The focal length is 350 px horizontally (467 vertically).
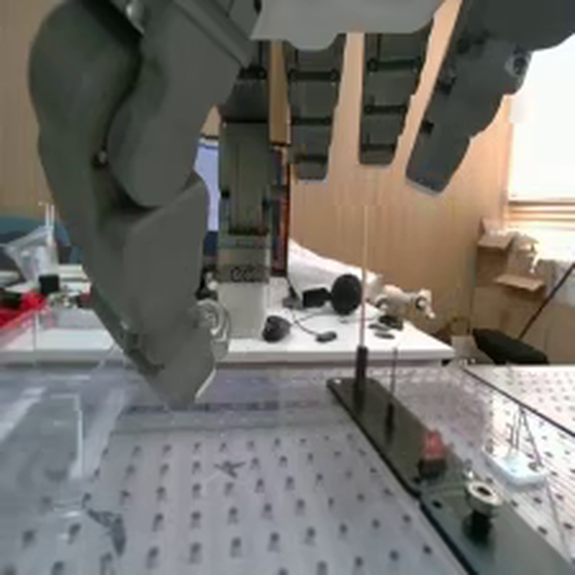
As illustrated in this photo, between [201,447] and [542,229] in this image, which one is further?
[542,229]

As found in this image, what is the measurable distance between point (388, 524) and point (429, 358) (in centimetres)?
69.9

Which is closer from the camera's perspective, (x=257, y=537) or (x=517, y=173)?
(x=257, y=537)

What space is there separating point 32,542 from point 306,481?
181 millimetres

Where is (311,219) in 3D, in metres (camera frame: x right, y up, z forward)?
(0.159, 0.389, 2.722)

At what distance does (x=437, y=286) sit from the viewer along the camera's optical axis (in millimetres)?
3149

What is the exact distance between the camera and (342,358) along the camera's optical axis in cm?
81.8

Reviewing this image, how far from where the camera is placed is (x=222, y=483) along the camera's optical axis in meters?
0.268

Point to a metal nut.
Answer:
(214, 322)

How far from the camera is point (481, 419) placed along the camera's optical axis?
0.409 meters

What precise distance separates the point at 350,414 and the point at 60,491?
0.876 ft

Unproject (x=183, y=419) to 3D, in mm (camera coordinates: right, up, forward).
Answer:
(-106, -99, 346)

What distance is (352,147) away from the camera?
278.9 cm

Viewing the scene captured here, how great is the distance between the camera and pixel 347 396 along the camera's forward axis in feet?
1.356

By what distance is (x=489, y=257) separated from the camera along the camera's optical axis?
10.286ft

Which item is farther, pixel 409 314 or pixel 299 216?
pixel 409 314

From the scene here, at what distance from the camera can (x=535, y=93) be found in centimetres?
321.1

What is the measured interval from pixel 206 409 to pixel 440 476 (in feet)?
0.749
